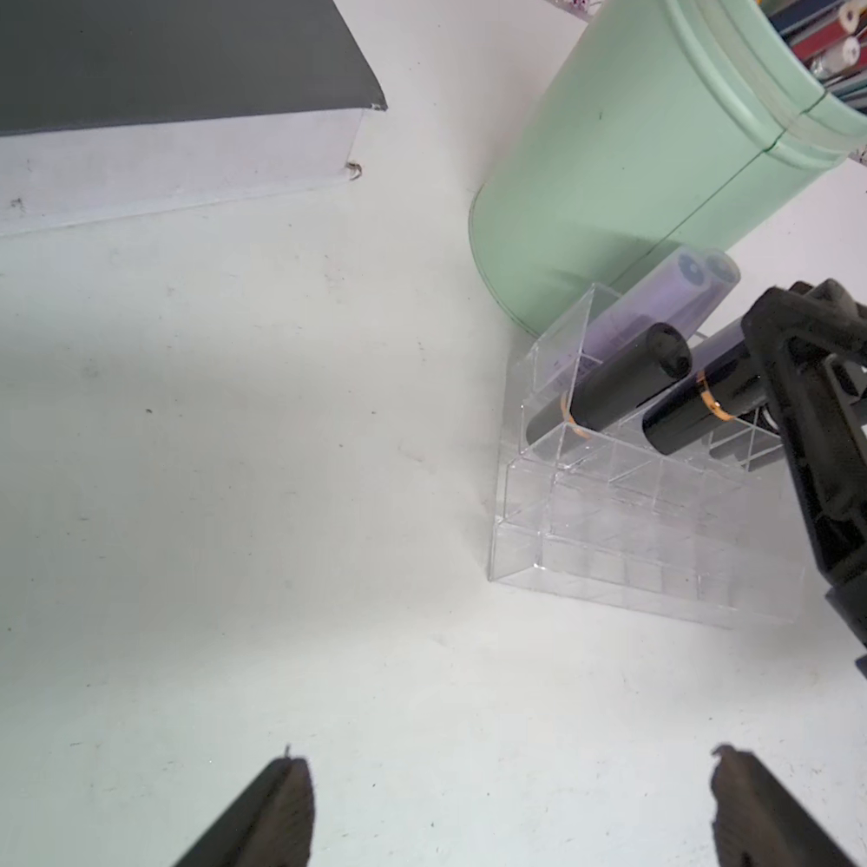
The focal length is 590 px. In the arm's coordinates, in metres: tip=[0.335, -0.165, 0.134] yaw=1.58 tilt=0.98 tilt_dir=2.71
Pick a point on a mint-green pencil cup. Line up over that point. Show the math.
Mint-green pencil cup: pixel (686, 123)
Spot straight below the gripper: (320, 742)
Offset right in the picture ≈ 0.065 m
Offset up in the picture ≈ 0.173 m
Picture right, in the arm's axes = (cos(yaw), sin(yaw)) = (cos(1.58), sin(1.58)) = (-0.009, 1.000)
Picture up, in the arm's axes = (-sin(yaw), cos(yaw)) = (-1.000, -0.009)
Move = offset right * picture right + offset up * picture up = 0.065 * (-0.009, 1.000) + 0.173 * (-1.000, -0.009) = (-0.174, 0.063) m
Goal = tip + move = (0.335, -0.165) + (-0.174, 0.063) = (0.161, -0.102) m
Length of the move = sqrt((-0.174)^2 + 0.063^2) = 0.185 m
Lined up before moving (within 0.02 m)? 0.185 >= 0.02, so no
